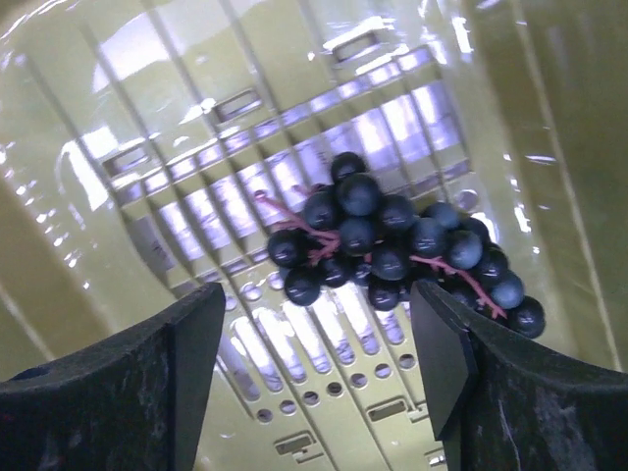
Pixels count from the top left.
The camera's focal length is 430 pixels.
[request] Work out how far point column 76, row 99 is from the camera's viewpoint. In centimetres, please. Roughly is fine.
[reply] 22 centimetres
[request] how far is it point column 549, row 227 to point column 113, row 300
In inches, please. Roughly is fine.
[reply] 9 inches
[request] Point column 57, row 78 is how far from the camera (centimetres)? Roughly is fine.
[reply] 21 centimetres
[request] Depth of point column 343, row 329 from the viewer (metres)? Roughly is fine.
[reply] 0.25 metres
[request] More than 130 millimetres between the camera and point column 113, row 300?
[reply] yes
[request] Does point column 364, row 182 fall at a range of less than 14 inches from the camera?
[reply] yes
